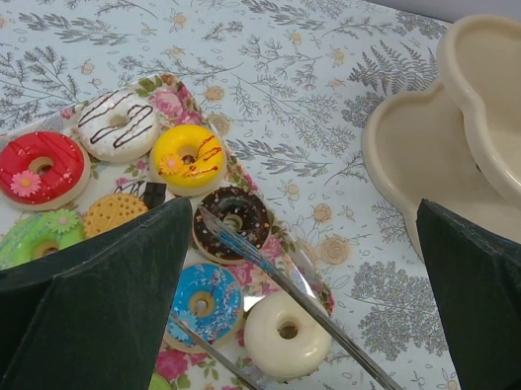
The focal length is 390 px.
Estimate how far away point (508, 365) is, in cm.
8.4
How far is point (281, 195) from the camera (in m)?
0.392
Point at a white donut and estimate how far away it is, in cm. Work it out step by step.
Pixel: (300, 353)
Edge pixels: (251, 310), (314, 370)
Span in the image = √((314 − 251)² + (370 − 310)²) = 87 px
Physical span ≈ 6.6 cm
Distance = focal length × physical span ÷ span in the image = 390 × 6.6 ÷ 87 = 29.6 cm
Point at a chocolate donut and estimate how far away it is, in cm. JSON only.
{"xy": [235, 205], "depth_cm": 34.3}
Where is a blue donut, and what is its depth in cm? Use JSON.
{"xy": [208, 299], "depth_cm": 30.5}
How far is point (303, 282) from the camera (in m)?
0.359
